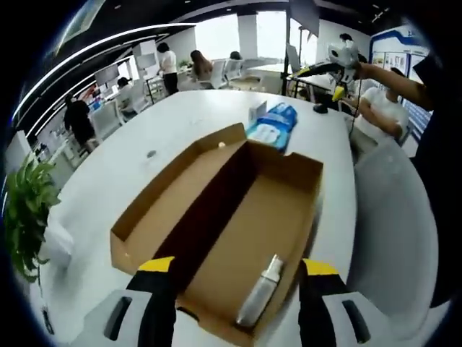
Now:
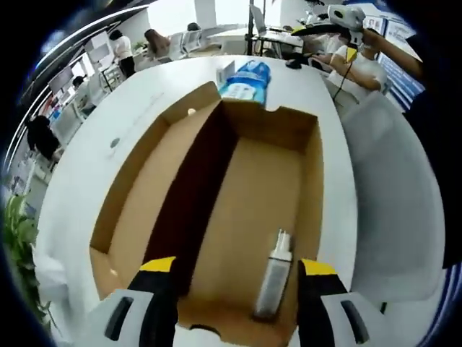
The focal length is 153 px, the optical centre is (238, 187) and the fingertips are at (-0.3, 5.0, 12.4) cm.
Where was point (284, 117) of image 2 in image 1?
[294, 162]
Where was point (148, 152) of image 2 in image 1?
[180, 171]
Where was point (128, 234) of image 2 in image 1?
[148, 231]
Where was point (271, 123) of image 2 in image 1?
[286, 165]
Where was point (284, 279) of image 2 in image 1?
[267, 296]
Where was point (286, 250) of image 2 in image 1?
[276, 273]
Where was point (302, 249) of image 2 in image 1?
[288, 272]
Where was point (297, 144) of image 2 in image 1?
[305, 186]
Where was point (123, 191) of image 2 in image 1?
[152, 198]
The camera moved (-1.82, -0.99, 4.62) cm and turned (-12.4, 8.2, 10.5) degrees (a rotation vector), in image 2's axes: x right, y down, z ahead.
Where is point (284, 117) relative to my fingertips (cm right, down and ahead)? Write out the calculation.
In image 1: (294, 162)
Lens distortion: significant, but it mostly cancels in the depth
Without the rotation = (294, 162) rotated by (12.4, -8.2, -10.5) degrees = (265, 120)
Parallax in x = 265 - 284 = -19 px
Pixels from centre = 265 - 238 = 27 px
Depth = (focal length * move right - pixels from centre * move ahead) / parallax = (153 * (-1.82) - 27 * 4.62) / (-19) = (-278.46 - 124.74) / (-19) = -403.2 / (-19) = 21.2 cm
Right of the camera ≈ 7.0 cm
Down from the camera ≈ -10.9 cm
From the fingertips = (right, down, depth) - fingertips = (7.0, -10.9, 21.2) - (-0.3, 5.0, 12.4) = (7.3, -15.9, 8.8) cm
Would closing now pinch that exact spot? no
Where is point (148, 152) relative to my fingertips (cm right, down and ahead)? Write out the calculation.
In image 1: (180, 171)
Lens distortion: too large to triangulate
Estimated depth ≈ 25.9 cm
Right of the camera ≈ -17.9 cm
Down from the camera ≈ -7.0 cm
From the fingertips = (right, down, depth) - fingertips = (-17.9, -7.0, 25.9) - (-0.3, 5.0, 12.4) = (-17.6, -12.0, 13.5) cm
Would closing now pinch that exact spot? no
